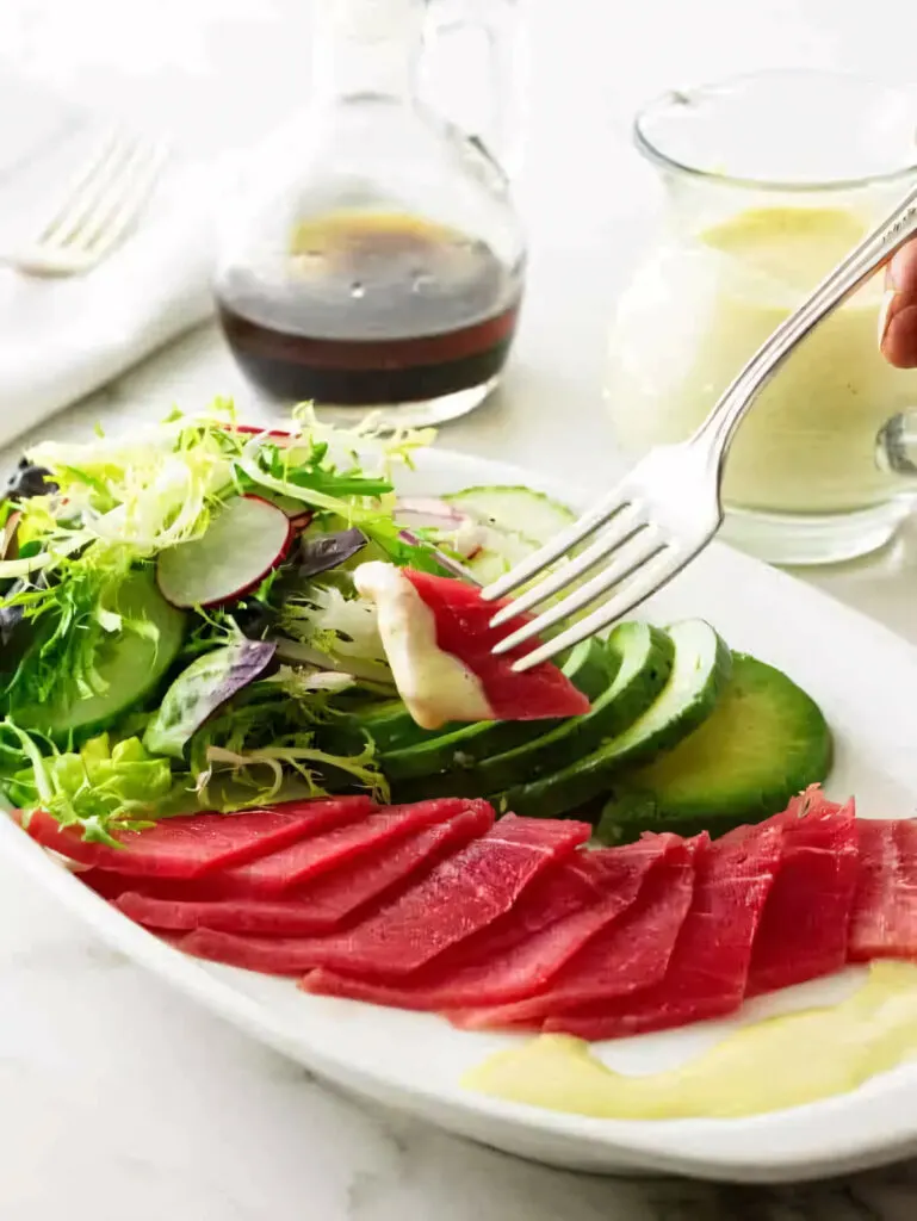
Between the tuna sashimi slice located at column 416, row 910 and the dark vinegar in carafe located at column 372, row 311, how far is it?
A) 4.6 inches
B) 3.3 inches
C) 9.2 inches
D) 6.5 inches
C
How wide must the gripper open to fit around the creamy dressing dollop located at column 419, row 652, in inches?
0.4 inches
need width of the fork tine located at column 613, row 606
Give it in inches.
0.2 inches
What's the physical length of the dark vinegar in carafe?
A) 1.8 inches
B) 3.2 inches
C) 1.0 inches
B
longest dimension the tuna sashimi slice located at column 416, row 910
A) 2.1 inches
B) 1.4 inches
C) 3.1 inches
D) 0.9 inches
C
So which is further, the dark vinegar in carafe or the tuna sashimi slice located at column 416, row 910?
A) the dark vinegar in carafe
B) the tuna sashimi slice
A
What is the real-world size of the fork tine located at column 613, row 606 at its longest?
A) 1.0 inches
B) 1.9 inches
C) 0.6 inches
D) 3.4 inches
B
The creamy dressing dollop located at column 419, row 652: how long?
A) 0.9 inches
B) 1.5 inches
B
